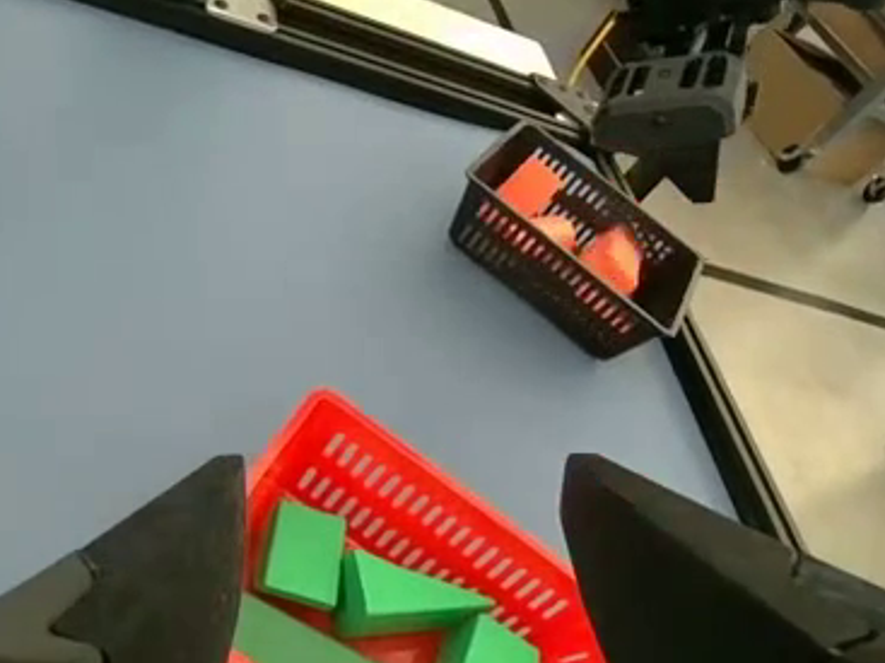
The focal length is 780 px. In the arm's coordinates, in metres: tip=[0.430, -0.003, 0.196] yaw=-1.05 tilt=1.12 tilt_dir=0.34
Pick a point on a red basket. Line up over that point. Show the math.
Red basket: pixel (338, 466)
Spot straight below the gripper: below the picture
Offset right in the picture: about 0.056 m
Offset up in the picture: about 0.118 m
Picture right, in the arm's axes = (cos(yaw), sin(yaw)) = (cos(-1.05), sin(-1.05)) = (0.498, -0.867)
Picture up, in the arm's axes = (-sin(yaw), cos(yaw)) = (0.867, 0.498)
Move = offset right * picture right + offset up * picture up = 0.056 * (0.498, -0.867) + 0.118 * (0.867, 0.498) = (0.130, 0.010) m
Goal = tip + move = (0.430, -0.003) + (0.130, 0.010) = (0.560, 0.007) m
Distance to move = sqrt(0.130^2 + 0.010^2) = 0.130 m
Lined up to begin with (within 0.02 m)? 0.130 >= 0.02, so no
